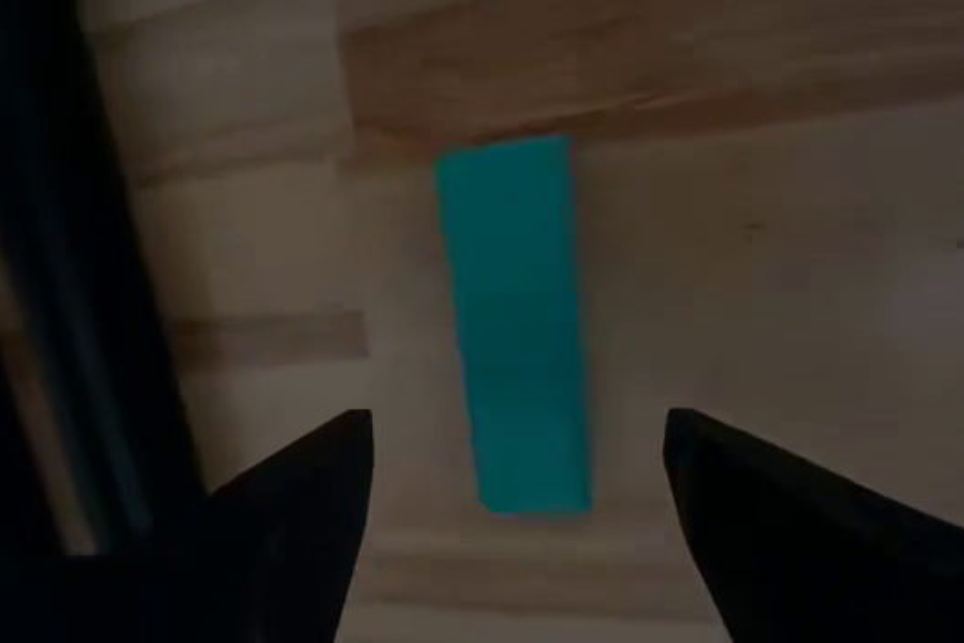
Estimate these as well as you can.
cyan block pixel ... (x=512, y=329)
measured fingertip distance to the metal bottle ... No metal bottle in this image
